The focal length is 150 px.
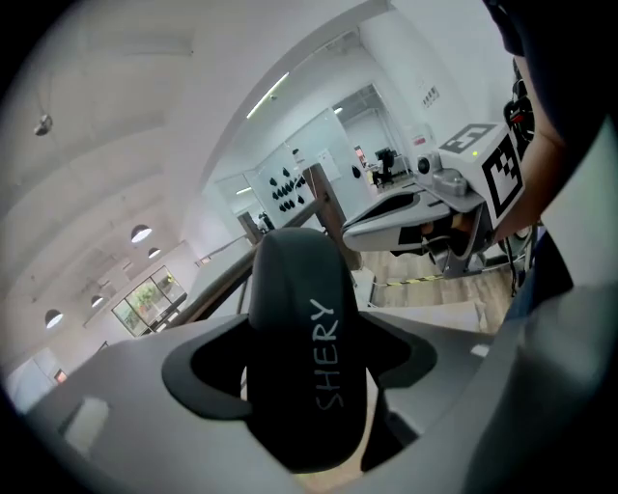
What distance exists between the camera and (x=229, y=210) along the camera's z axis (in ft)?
9.903

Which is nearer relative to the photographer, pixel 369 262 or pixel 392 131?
pixel 369 262

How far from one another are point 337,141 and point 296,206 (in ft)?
6.403

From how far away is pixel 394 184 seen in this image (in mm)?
4526

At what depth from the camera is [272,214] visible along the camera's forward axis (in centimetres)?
415.3

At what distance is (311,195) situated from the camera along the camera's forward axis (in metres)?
3.520

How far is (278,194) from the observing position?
155.71 inches

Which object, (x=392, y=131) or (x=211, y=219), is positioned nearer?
(x=211, y=219)

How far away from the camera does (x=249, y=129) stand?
2.946 metres

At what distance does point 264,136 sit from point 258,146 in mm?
320

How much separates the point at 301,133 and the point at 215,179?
2179 millimetres

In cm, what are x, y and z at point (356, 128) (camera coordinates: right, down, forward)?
(210.5, -469.8, 482.6)

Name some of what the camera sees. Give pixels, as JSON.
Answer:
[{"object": "glasses case", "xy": [307, 348]}]

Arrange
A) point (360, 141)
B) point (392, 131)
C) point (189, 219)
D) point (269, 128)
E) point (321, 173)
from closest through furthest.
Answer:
1. point (321, 173)
2. point (269, 128)
3. point (189, 219)
4. point (392, 131)
5. point (360, 141)

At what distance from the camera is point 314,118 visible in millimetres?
2426

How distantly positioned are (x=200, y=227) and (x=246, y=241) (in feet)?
8.000

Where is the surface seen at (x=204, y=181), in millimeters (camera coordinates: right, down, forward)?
(-1858, -1142, 2243)

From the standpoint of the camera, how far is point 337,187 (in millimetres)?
3103
